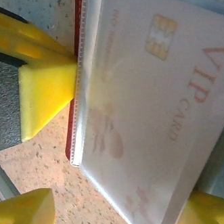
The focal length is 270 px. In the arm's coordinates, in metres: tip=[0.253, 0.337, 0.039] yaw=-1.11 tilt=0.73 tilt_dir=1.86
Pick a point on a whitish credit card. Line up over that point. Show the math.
Whitish credit card: at (175, 106)
Where the gripper would land: (132, 186)
Gap right in the image ≈ 0.016 m
Gap up in the image ≈ 0.036 m
Image right, in the arm's axes = (cos(yaw), sin(yaw)) = (cos(-1.11), sin(-1.11)) = (0.445, -0.896)
Image up, in the arm's axes = (-sin(yaw), cos(yaw)) = (0.896, 0.445)
Move = gap right · image right + gap up · image up = 0.016 · (0.445, -0.896) + 0.036 · (0.896, 0.445) = (0.039, 0.002) m
New position = tip + move = (0.253, 0.337) + (0.039, 0.002) = (0.292, 0.339) m
Length of the move = √(0.039² + 0.002²) = 0.039 m
Lined up to begin with (within 0.02 m)? 0.039 ≥ 0.02, so no
